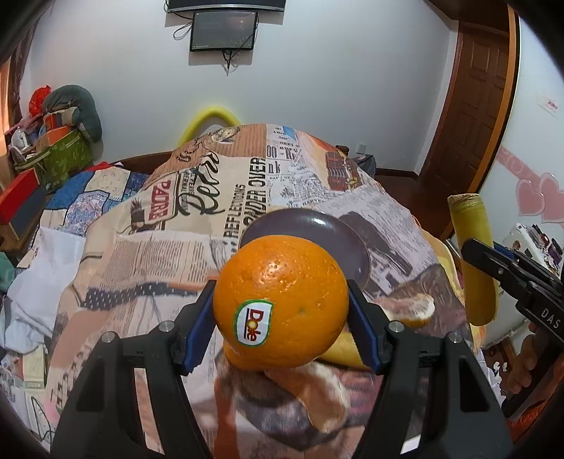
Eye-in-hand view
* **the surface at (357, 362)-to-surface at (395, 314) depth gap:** 0.05 metres.
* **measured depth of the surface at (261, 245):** 0.10 metres.
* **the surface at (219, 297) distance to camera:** 0.09 metres.
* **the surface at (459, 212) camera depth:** 0.13 metres.
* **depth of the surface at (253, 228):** 0.34 metres.
